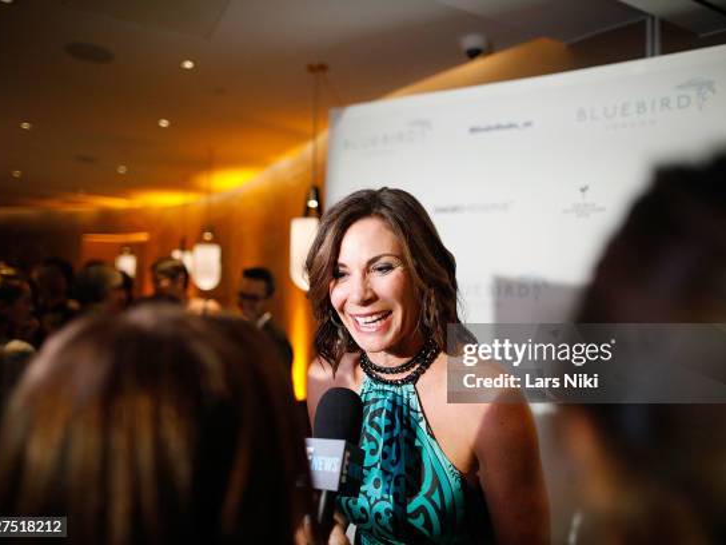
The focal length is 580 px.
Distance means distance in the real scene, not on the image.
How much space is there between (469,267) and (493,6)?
4.94 feet

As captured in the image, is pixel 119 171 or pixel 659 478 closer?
pixel 659 478

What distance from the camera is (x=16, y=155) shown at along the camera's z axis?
307 centimetres

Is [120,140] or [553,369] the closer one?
[553,369]

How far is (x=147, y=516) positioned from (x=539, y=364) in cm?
219

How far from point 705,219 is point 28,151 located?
349 cm

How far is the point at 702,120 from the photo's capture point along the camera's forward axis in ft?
7.21

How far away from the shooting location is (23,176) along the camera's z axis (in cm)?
296

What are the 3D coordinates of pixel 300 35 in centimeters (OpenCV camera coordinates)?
(-38, -145, 359)

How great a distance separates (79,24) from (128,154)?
2453mm

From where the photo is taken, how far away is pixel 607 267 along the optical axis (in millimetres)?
2343

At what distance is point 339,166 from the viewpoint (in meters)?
2.87

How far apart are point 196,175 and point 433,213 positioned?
16.8ft

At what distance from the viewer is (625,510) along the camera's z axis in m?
2.37

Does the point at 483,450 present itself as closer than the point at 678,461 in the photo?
Yes

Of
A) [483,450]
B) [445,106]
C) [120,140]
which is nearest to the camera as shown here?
[483,450]

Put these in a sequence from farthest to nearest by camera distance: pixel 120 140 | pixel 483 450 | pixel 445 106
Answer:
1. pixel 120 140
2. pixel 445 106
3. pixel 483 450

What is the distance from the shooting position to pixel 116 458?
46cm

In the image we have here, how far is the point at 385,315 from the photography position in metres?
1.39

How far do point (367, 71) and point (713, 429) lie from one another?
3.11 m

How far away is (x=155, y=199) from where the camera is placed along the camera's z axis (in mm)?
7488

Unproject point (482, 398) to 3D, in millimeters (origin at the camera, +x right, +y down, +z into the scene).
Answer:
(258, 272, 1255)

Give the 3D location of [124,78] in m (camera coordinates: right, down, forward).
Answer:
(-1.74, -1.42, 4.31)
